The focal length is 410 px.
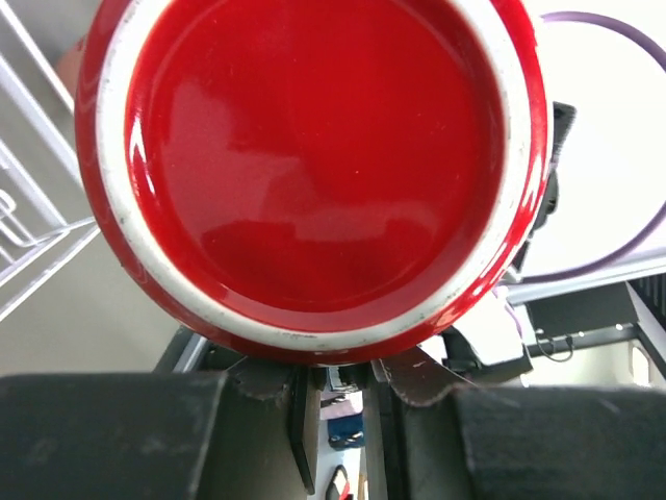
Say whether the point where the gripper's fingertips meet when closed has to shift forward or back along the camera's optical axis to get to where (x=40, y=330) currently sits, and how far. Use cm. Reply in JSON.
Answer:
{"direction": "forward", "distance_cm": 22.1}

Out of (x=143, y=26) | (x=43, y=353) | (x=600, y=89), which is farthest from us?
(x=600, y=89)

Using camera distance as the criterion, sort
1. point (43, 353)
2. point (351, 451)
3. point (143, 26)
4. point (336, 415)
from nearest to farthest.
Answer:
1. point (143, 26)
2. point (43, 353)
3. point (336, 415)
4. point (351, 451)

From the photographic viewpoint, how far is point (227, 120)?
7.9cm

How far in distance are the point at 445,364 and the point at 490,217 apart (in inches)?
20.31

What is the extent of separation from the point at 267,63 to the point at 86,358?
1.422 feet

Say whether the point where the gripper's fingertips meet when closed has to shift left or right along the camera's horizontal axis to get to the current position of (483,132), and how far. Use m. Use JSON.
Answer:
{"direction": "right", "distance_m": 0.025}

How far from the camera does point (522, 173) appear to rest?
0.07 metres

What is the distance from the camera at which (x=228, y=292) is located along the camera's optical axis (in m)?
0.08

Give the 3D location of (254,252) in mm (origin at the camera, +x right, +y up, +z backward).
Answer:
(-17, 0, -84)

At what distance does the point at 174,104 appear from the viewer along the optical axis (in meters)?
0.08

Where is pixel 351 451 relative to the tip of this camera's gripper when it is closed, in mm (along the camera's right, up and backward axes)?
(29, -443, -783)

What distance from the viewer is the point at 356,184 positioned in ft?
0.25

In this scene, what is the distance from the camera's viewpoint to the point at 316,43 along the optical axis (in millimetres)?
73

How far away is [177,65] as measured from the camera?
0.08 m

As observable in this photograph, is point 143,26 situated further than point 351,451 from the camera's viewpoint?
No

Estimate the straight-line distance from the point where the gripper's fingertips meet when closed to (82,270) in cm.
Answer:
39.0

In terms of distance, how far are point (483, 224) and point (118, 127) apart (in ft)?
0.22

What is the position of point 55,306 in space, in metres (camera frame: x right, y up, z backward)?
(-0.274, -0.054, -0.390)

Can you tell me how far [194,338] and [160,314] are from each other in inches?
2.64

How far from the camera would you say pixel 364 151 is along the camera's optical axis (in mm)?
76

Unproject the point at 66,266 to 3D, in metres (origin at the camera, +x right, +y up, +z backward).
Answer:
(-0.279, -0.016, -0.412)

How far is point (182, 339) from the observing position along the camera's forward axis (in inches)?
21.53

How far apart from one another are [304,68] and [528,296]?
84.5cm

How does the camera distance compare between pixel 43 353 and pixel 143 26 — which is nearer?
pixel 143 26

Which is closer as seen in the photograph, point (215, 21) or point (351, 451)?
point (215, 21)

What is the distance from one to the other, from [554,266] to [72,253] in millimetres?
784
